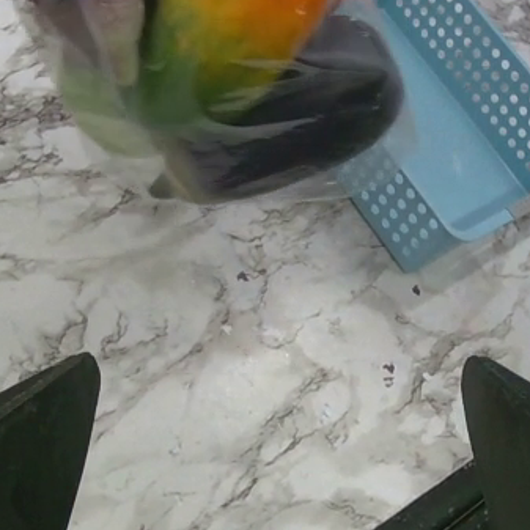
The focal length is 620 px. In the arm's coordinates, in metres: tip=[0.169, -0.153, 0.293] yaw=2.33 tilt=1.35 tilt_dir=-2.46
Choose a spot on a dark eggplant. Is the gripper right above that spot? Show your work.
Dark eggplant: pixel (335, 103)
Spot straight below the gripper: (147, 513)
Error right in the picture ≈ 0.045 m
Error up in the picture ≈ 0.160 m
Picture right, in the arm's axes = (cos(yaw), sin(yaw)) = (cos(2.33), sin(2.33)) = (-0.688, 0.725)
Picture up, in the arm's axes = (-sin(yaw), cos(yaw)) = (-0.725, -0.688)
Move = error right × picture right + error up × picture up = 0.045 × (-0.688, 0.725) + 0.160 × (-0.725, -0.688) = (-0.147, -0.077) m
Target = tip + move = (0.169, -0.153) + (-0.147, -0.077) = (0.022, -0.230) m
Distance to move = √((-0.147)² + (-0.077)²) = 0.166 m
Lined up (within 0.02 m)? 0.166 ≥ 0.02, so no
